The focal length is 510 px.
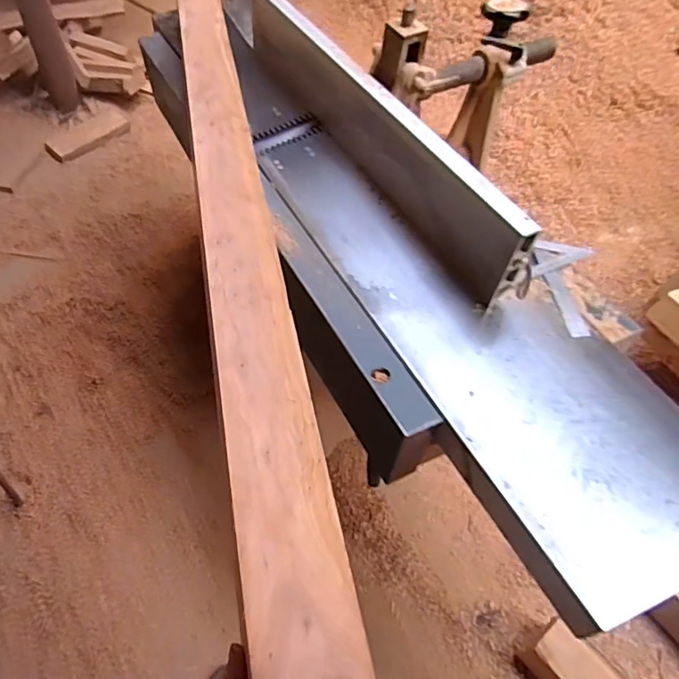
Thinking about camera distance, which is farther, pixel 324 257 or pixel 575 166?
pixel 575 166

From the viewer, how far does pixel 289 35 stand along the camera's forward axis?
1.27 m

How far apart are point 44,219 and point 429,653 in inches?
88.01

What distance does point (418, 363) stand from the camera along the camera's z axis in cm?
83.1

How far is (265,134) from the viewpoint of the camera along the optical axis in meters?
1.19

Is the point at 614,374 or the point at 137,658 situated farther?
the point at 137,658

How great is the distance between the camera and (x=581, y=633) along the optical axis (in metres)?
0.63

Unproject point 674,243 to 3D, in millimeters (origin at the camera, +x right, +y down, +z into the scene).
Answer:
(1180, -324, 2133)

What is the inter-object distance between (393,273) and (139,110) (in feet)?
7.24

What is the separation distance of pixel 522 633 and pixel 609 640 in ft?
0.70

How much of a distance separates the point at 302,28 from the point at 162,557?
135.6cm

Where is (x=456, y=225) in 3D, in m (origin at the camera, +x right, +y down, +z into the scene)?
(0.184, -0.183, 0.933)

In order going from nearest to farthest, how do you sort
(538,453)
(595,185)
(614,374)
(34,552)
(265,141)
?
(538,453), (614,374), (265,141), (34,552), (595,185)

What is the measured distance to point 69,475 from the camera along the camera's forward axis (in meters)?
1.47

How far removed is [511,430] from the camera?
775 millimetres

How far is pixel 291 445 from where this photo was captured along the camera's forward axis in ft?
1.77

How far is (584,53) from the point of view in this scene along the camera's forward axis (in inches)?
97.50

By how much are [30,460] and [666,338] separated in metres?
1.97

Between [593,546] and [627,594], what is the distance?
0.201 feet

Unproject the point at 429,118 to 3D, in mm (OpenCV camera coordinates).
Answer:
(357, -948, 2465)

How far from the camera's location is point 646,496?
0.73 metres

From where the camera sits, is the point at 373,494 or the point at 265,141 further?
the point at 373,494

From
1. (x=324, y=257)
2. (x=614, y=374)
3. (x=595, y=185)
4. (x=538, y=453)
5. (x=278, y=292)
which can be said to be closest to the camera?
(x=278, y=292)
